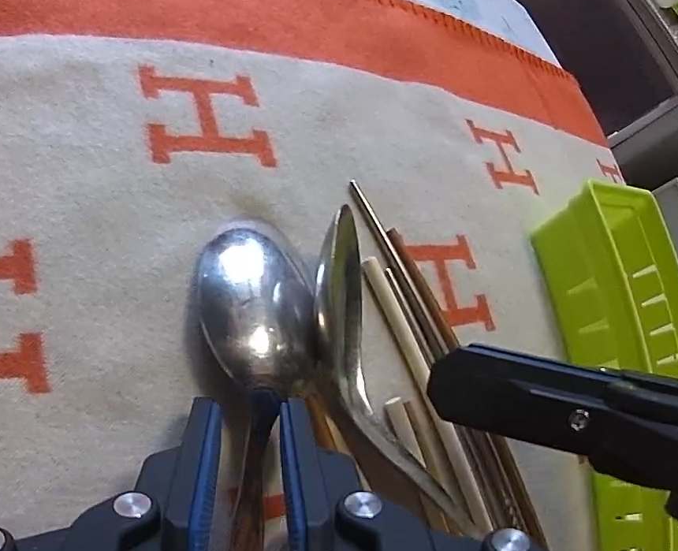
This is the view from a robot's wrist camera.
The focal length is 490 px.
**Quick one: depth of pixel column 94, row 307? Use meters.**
0.12

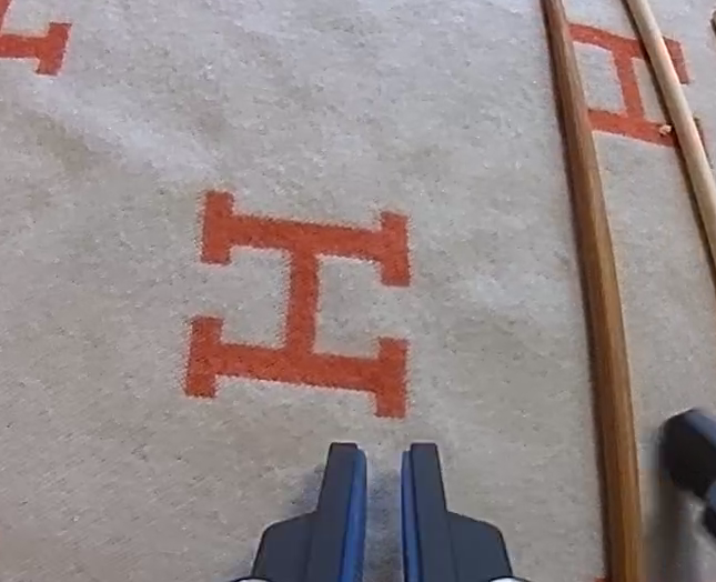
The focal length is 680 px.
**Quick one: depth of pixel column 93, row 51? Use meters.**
0.15

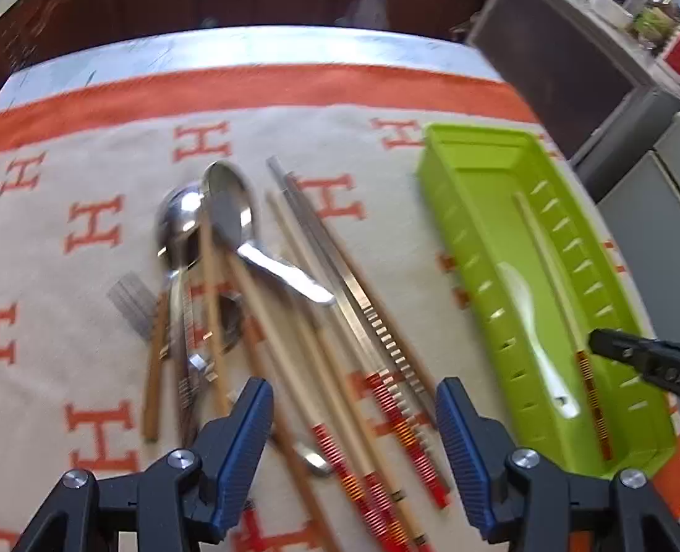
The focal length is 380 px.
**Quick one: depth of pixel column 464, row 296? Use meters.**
0.26

